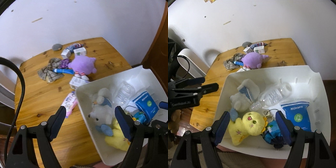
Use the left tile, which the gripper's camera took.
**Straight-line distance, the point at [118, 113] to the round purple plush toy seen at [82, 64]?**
About 25.9cm, straight-line.

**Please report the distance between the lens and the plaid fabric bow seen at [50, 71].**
It's roughly 35.0cm from the lens.

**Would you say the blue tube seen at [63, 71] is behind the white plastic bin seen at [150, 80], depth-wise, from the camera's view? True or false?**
true

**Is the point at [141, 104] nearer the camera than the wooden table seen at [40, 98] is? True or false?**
true

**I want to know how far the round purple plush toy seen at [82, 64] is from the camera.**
Its depth is about 31.5cm.

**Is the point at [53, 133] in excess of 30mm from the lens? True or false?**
true

